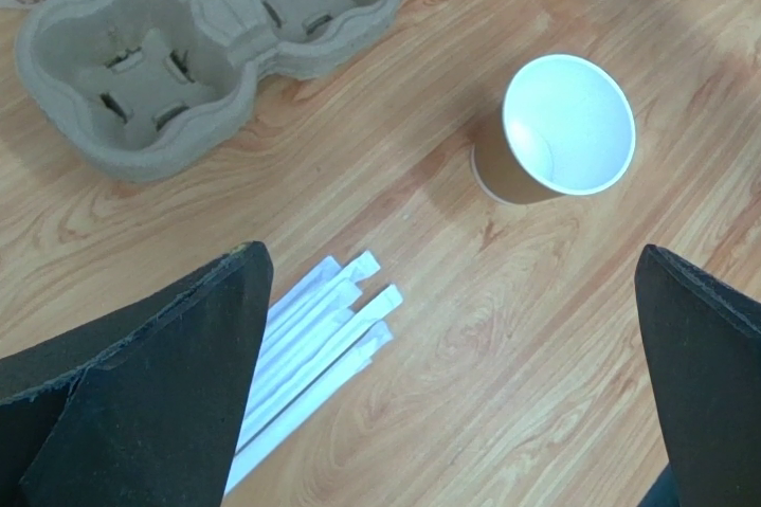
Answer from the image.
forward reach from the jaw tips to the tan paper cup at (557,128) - 26 cm.
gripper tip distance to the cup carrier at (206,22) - 29 cm.
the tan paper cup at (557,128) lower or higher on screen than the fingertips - Higher.
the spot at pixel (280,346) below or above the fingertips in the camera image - Below.
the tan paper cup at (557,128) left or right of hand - Right.
